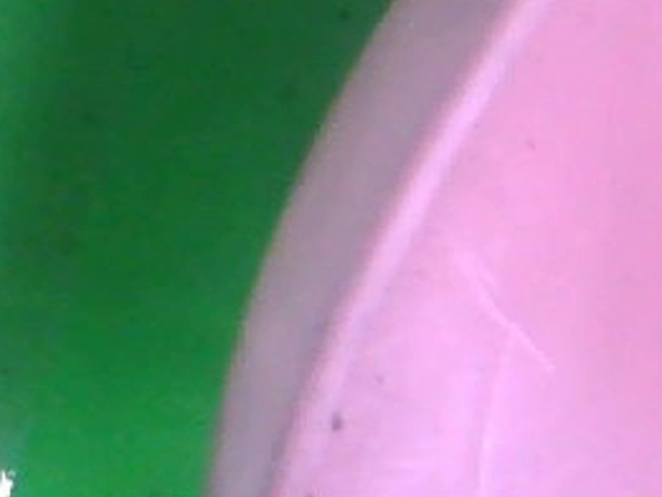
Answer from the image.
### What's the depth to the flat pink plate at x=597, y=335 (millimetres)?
139

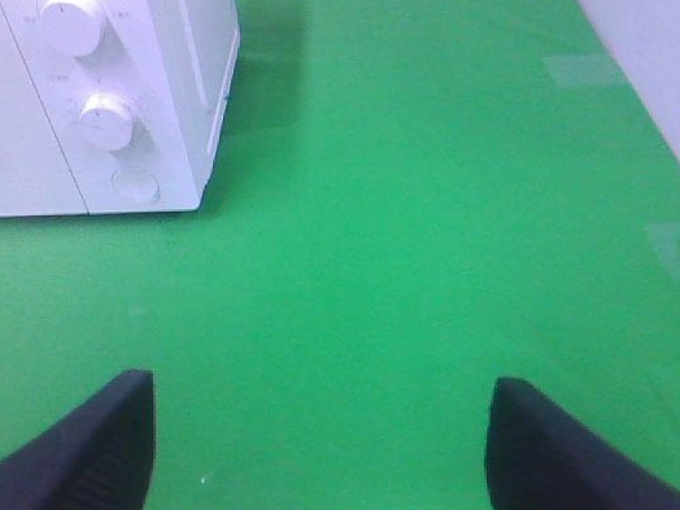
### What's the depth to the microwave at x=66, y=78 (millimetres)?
434

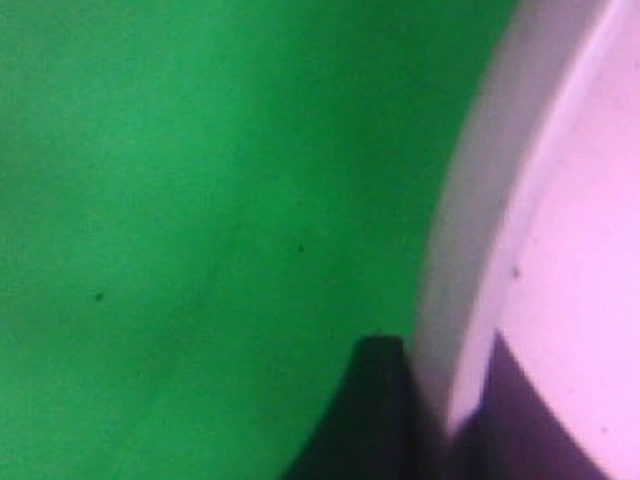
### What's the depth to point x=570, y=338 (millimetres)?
125

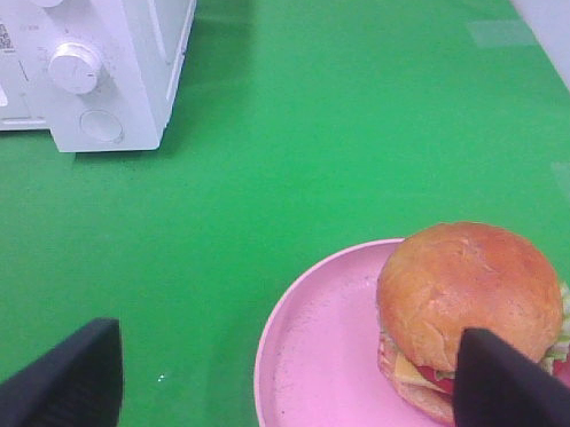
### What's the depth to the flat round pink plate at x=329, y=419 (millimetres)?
356

